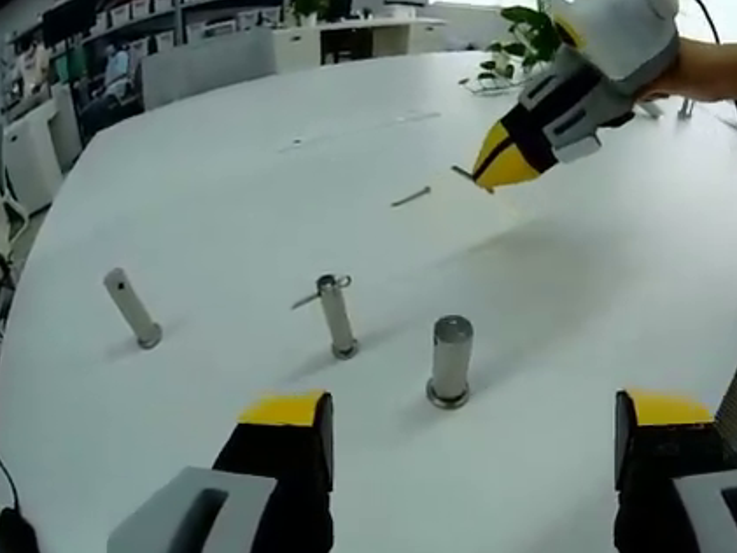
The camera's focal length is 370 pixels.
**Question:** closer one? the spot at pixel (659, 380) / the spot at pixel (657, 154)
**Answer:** spot at pixel (659, 380)

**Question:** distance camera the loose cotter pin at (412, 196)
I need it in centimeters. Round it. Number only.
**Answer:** 39

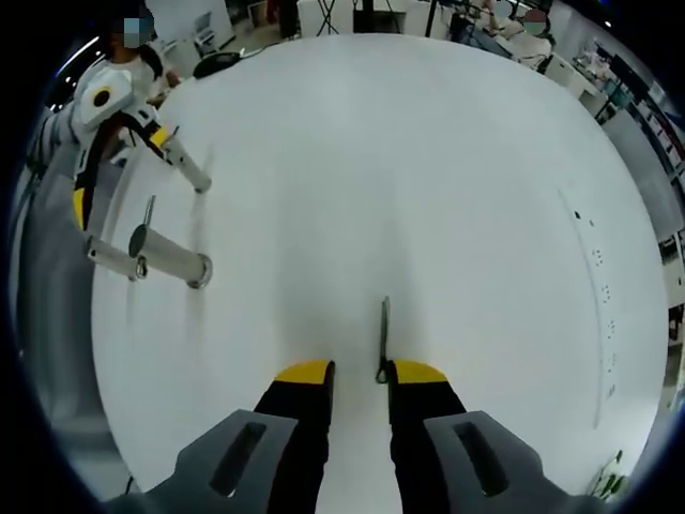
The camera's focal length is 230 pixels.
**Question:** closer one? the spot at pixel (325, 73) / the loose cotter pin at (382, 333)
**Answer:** loose cotter pin at (382, 333)

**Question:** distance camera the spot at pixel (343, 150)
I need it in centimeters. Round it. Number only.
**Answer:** 17

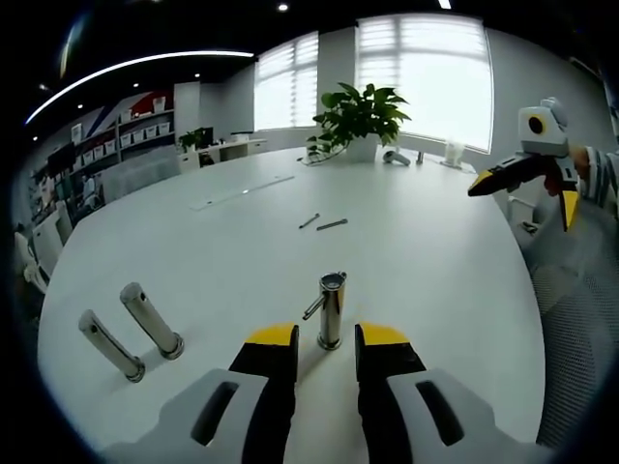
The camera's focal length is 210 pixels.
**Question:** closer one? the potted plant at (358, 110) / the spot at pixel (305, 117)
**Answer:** potted plant at (358, 110)

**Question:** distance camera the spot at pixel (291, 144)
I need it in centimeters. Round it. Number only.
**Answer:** 322

